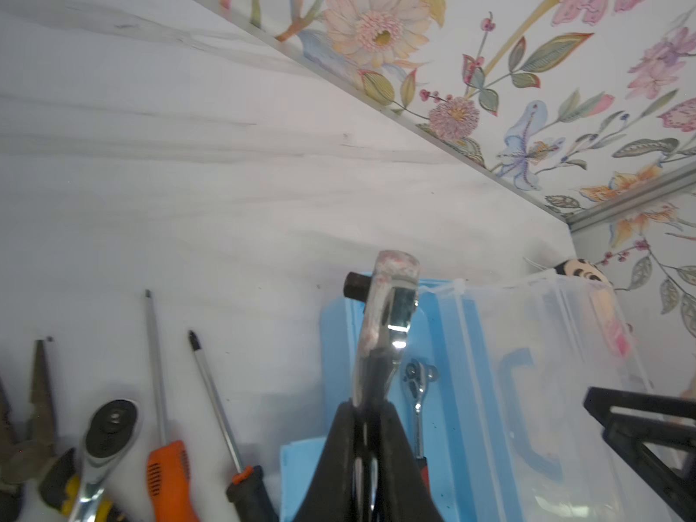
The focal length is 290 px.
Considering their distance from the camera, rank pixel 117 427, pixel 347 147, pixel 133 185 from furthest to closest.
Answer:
pixel 347 147
pixel 133 185
pixel 117 427

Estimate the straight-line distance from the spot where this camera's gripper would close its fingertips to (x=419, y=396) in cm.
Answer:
22.9

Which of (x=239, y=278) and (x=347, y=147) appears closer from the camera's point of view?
(x=239, y=278)

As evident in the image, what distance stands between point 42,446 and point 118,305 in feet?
0.27

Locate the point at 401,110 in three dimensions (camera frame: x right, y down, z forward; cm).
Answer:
(9.2, -24.0, 48.9)

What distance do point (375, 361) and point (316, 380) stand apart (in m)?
0.20

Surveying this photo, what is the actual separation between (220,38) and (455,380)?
44.7 centimetres

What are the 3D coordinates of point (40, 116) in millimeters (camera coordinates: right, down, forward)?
(-231, -102, 234)

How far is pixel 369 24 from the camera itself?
0.38 metres

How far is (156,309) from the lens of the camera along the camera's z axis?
0.756ft

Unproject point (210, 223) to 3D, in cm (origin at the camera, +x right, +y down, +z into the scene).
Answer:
(-12.2, -3.1, 26.9)

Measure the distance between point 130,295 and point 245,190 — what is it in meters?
0.13

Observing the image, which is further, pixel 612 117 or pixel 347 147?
pixel 612 117

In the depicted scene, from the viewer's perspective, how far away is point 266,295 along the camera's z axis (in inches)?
10.73

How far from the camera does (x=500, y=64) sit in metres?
0.41

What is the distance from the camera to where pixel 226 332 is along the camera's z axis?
0.25 metres

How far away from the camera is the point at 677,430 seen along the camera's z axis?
0.442 ft

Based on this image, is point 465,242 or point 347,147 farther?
point 465,242

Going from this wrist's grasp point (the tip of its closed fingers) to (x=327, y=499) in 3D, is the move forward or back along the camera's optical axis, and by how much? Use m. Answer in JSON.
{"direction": "back", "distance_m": 0.035}

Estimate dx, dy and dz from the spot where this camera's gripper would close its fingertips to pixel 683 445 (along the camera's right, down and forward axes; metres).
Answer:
(0.157, 0.035, 0.038)

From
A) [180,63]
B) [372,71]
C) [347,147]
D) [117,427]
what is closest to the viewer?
[117,427]

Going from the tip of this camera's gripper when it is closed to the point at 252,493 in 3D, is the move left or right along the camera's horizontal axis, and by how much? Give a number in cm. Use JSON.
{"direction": "left", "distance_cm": 6.9}

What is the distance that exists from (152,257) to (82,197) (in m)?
0.06

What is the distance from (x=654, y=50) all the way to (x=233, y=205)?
0.58 metres

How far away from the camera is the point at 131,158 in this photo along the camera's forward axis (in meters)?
0.26

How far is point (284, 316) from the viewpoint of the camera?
27.4cm

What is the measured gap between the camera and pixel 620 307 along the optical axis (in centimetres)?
60.1
